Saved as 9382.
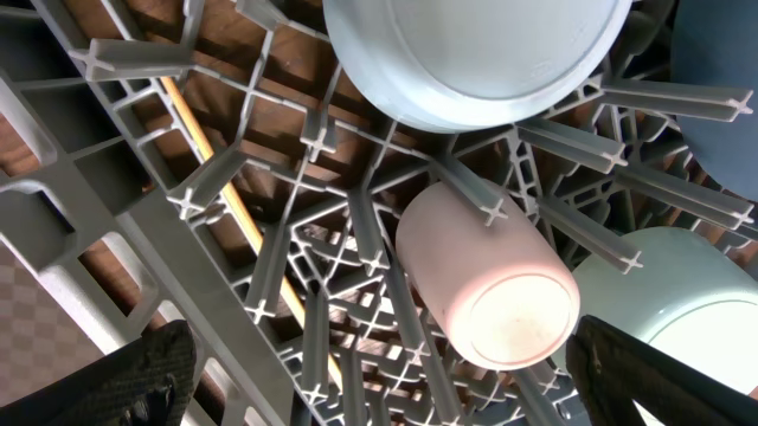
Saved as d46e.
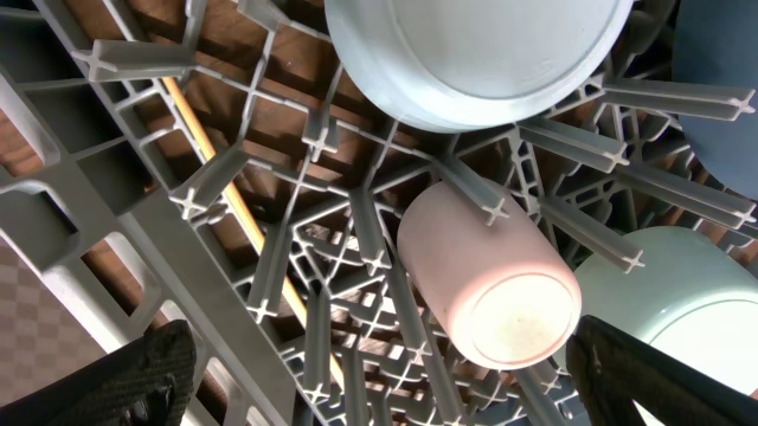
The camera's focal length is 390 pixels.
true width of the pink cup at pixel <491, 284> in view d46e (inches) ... 2.3
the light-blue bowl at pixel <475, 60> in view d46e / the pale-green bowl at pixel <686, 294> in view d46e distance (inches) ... 6.2
